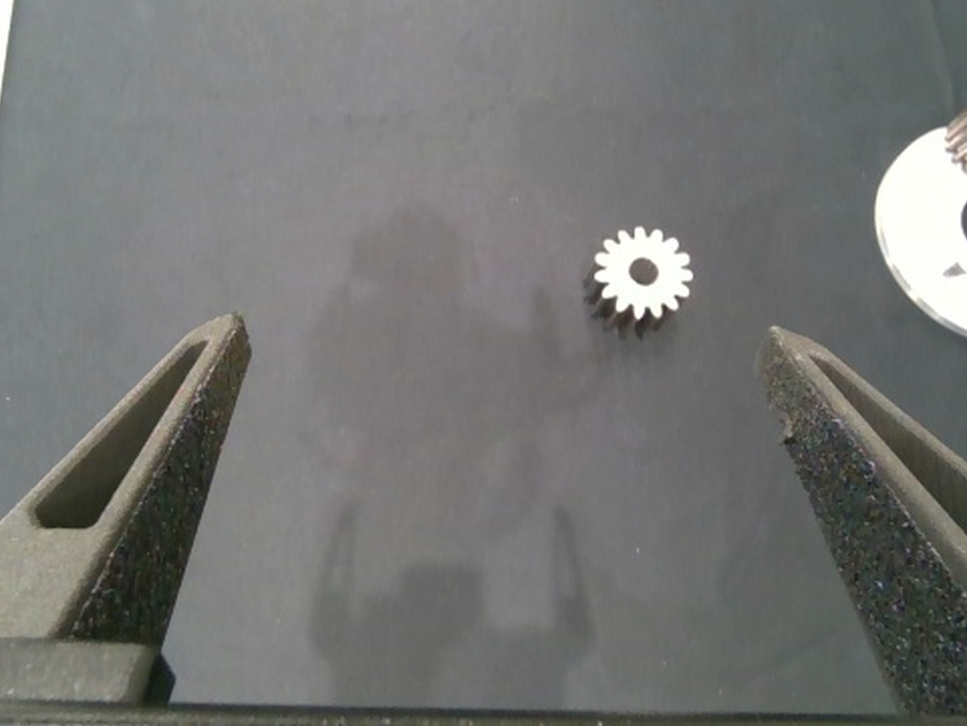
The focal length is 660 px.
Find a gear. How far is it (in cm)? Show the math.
Pixel: (635, 285)
Edge pixels: (599, 316), (676, 239)
Size in the image = sqrt((676 - 599)^2 + (316 - 239)^2) = 109 px
True size ≈ 5.6 cm
Distance = focal length * true size / size in the image = 660 * 5.6 / 109 = 33.9 cm
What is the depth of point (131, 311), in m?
0.357
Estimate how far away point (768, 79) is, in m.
0.407
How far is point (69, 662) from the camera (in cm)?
6.2
